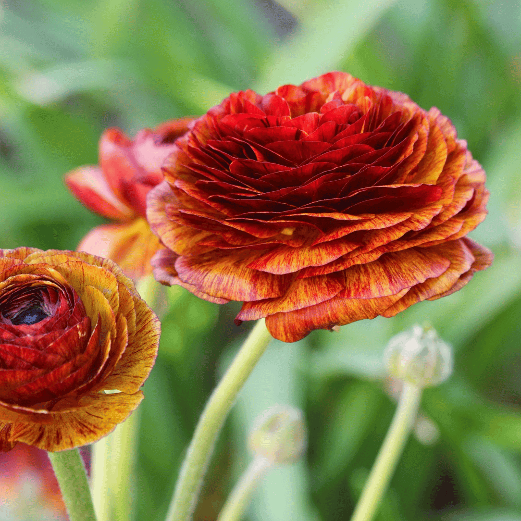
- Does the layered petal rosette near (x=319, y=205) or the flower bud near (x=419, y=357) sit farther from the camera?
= flower bud
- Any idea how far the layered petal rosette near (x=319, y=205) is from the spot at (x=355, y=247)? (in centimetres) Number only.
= 1.3
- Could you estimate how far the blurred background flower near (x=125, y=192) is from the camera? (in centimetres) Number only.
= 23.1
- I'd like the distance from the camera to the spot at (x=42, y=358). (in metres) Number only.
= 0.171
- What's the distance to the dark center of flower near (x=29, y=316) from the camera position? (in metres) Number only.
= 0.182
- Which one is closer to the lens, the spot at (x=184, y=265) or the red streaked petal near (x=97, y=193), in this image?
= spot at (x=184, y=265)
